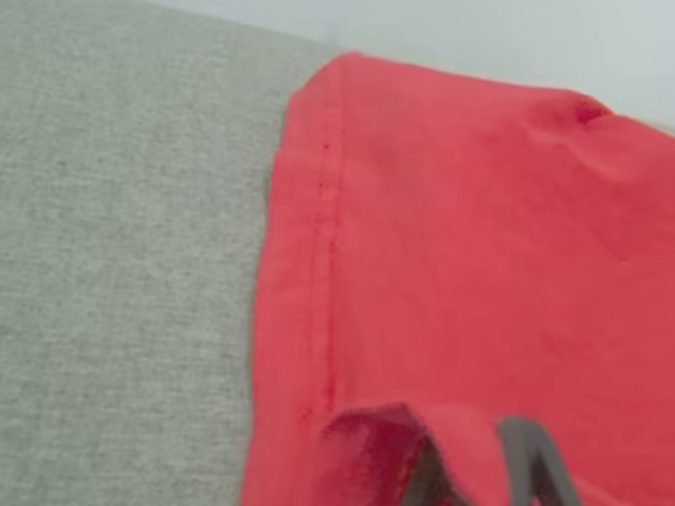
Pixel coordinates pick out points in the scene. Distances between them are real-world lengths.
Compute the norm of the vector from pixel [197, 135] to pixel [252, 141]. Answer in a sentence.
I'd say 1.5 centimetres.
Which is closer to the camera if you compare pixel [241, 391] and pixel [371, 171]? Tell me briefly.
Pixel [241, 391], by the look of it.
Determine the distance from pixel [371, 171] to pixel [241, 391]. Tell me briefly.
Best guess: 8.0 centimetres.
Measure pixel [190, 174] to pixel [588, 203], straight line. Tell me briefly.
Around 10.7 centimetres, point to point.
quick q: pixel [250, 405] farther from cam than pixel [588, 203]? Return a boolean.
False
what is distance of pixel [190, 174] to the camera
Tell me briefly.
Depth: 22.2 centimetres.
Checking: how far is pixel [252, 141] from my camera right now? Tell me briefly.
Around 24.3 centimetres.
